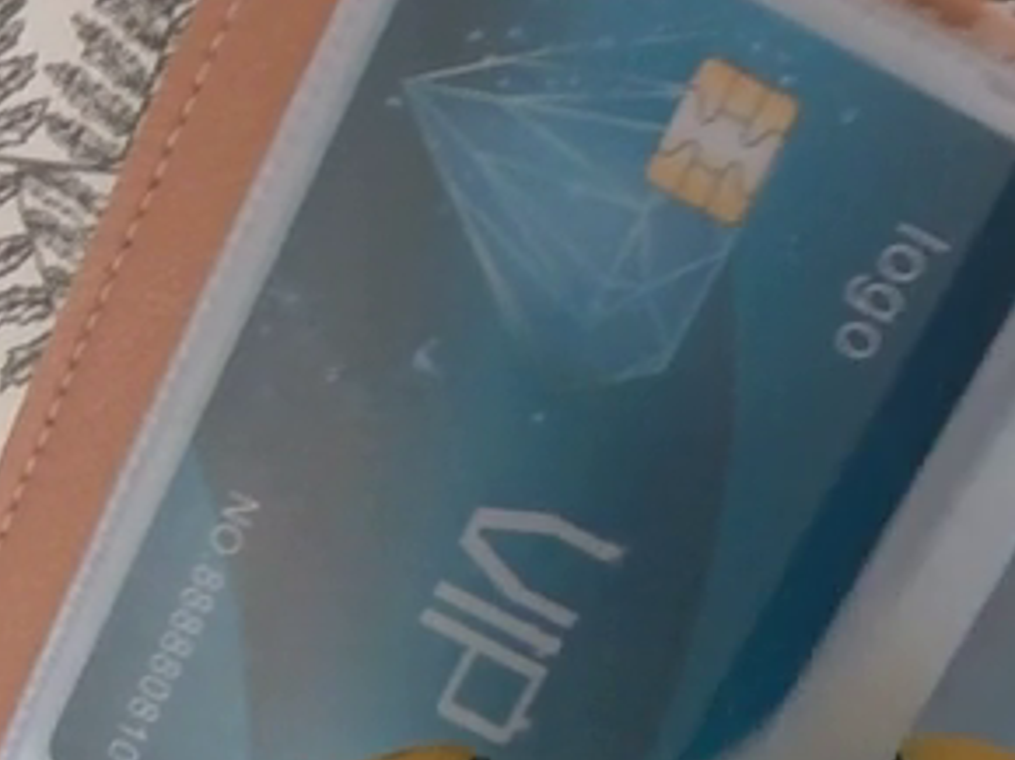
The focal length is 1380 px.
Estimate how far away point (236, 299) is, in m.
0.116
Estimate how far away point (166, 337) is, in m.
0.123
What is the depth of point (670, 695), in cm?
11.5
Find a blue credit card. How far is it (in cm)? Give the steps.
Position in the image: (638, 295)
Edge pixels: (252, 304), (834, 611)
Size in the image = √((834 - 252)² + (611 - 304)²) = 658 px
True size ≈ 5.5 cm
Depth = focal length · true size / size in the image = 1380 · 5.5 / 658 = 11.5 cm
